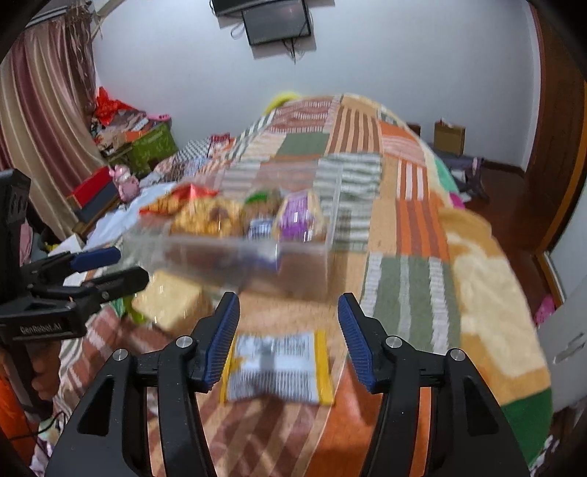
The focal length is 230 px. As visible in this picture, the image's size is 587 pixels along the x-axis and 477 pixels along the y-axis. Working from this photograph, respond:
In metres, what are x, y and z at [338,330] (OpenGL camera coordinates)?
(0.044, -0.075, -0.184)

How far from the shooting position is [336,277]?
0.758 ft

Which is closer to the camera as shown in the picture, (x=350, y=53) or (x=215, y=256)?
(x=215, y=256)

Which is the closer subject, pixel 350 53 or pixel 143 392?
pixel 143 392

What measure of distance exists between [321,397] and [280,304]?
104mm

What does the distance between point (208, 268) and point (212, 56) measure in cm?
167.6

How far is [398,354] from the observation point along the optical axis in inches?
2.54

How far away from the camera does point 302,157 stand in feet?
1.48

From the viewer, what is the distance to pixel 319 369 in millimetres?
147

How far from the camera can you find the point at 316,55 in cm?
107.2

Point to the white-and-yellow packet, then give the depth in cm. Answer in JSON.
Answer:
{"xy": [277, 361], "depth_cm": 15.1}

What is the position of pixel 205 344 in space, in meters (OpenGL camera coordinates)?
(-0.030, -0.038, -0.075)

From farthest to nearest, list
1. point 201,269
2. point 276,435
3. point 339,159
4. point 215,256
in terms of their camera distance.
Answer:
point 339,159, point 201,269, point 215,256, point 276,435

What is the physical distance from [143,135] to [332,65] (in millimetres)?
1407

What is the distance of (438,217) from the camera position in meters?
0.27

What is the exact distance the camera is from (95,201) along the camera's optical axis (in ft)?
2.85

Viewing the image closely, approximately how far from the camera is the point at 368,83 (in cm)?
115.1

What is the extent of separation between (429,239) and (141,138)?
1.77m
